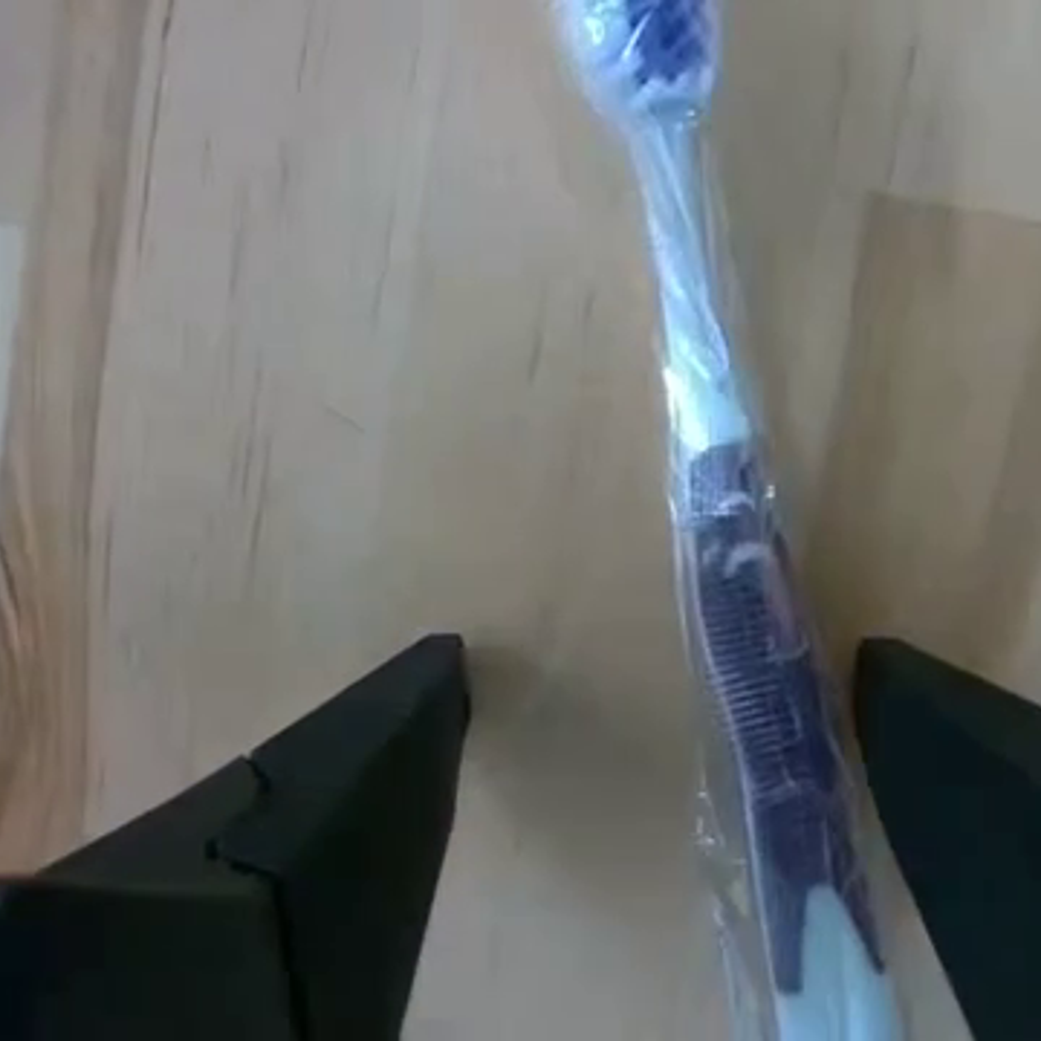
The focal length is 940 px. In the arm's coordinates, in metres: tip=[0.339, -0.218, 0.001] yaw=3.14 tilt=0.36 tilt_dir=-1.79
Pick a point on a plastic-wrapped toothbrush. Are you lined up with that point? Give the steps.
Plastic-wrapped toothbrush: pixel (727, 579)
Spot straight below the gripper: (659, 691)
Error right in the image ≈ 0.006 m
Error up in the image ≈ 0.013 m
Image right, in the arm's axes = (cos(yaw), sin(yaw)) = (cos(3.14), sin(3.14)) = (-1.000, 0.002)
Image up, in the arm's axes = (-sin(yaw), cos(yaw)) = (-0.002, -1.000)
Move = error right × image right + error up × image up = 0.006 × (-1.000, 0.002) + 0.013 × (-0.002, -1.000) = (-0.006, -0.013) m
Target = tip + move = (0.339, -0.218) + (-0.006, -0.013) = (0.333, -0.231) m
Distance to move = √((-0.006)² + (-0.013)²) = 0.014 m
Lined up (within 0.02 m)? 0.014 < 0.02, so yes
